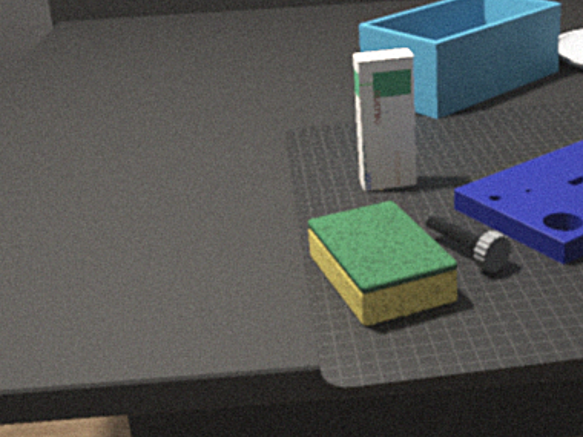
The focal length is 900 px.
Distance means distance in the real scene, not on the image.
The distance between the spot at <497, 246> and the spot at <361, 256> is 10 cm.
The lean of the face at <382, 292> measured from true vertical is 2 degrees.
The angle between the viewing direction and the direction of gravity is 63 degrees.
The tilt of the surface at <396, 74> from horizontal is 90 degrees.
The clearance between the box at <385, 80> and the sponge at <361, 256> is 9 cm.
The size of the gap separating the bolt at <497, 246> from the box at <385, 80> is 9 cm.
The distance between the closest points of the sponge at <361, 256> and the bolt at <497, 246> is 2 cm.
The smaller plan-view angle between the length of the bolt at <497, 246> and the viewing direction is 32 degrees.
